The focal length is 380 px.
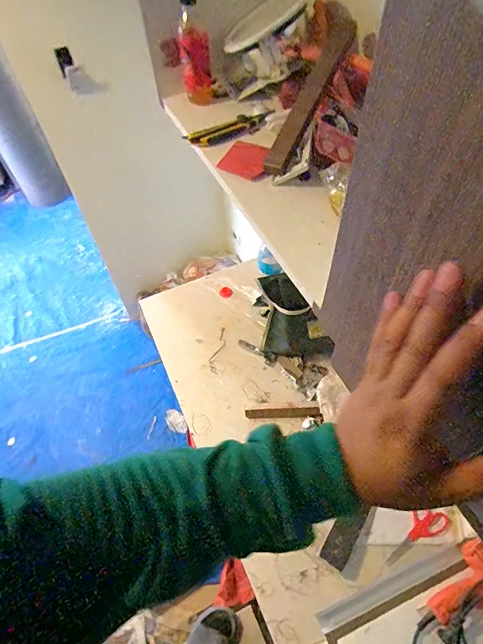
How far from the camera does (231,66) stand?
2.585 feet

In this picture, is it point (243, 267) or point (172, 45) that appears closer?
point (172, 45)

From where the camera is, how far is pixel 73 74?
1.283 meters

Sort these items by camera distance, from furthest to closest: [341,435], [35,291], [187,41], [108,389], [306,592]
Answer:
[35,291]
[108,389]
[306,592]
[187,41]
[341,435]

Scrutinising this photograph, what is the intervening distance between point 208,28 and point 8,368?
2199mm

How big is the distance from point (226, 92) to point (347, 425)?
2.653 feet

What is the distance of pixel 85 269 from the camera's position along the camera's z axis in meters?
2.605

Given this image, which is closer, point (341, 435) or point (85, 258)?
point (341, 435)

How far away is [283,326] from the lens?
108.7cm

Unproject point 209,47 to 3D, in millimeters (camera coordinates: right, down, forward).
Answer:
(-64, -551, 756)

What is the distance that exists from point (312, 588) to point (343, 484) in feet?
2.314

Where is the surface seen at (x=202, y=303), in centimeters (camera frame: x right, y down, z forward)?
(-13.0, -6.2, 124.6)

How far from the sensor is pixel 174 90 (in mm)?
807

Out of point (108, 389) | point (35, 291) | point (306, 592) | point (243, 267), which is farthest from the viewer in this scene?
point (35, 291)

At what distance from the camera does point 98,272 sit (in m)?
2.583

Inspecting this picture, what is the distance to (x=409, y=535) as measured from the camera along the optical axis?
2.801 ft

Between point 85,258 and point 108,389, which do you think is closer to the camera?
point 108,389

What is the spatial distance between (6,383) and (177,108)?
2068mm

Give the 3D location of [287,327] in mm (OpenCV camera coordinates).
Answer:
(133, 17, 1084)

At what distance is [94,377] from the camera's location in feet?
7.271

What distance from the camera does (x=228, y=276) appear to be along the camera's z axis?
1301mm

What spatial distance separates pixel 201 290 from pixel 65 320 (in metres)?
1.606

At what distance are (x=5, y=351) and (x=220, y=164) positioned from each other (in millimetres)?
2255
